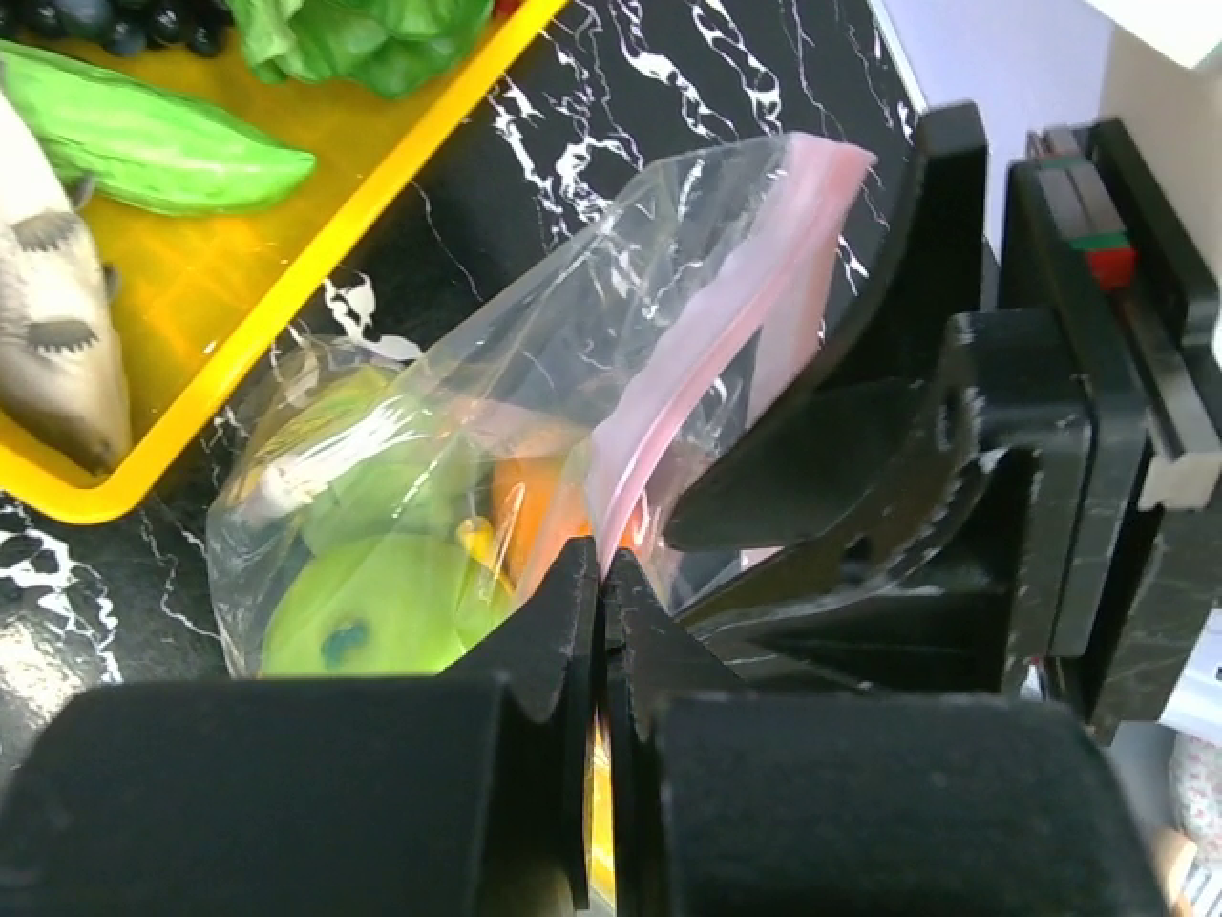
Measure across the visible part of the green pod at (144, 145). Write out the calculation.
Real size: about 4.5 cm
Edges: (125, 204), (163, 90)
Size in pixels = sqrt((163 - 125)^2 + (204 - 90)^2) = 120 px
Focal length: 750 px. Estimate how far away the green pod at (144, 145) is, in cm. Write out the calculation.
Distance from the camera = focal length * real size / size in pixels = 750 * 4.5 / 120 = 28.1 cm
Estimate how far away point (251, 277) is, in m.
0.328
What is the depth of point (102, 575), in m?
0.307
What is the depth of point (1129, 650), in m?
0.113
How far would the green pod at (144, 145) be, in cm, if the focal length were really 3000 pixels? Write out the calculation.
Distance from the camera = focal length * real size / size in pixels = 3000 * 4.5 / 120 = 112.5 cm
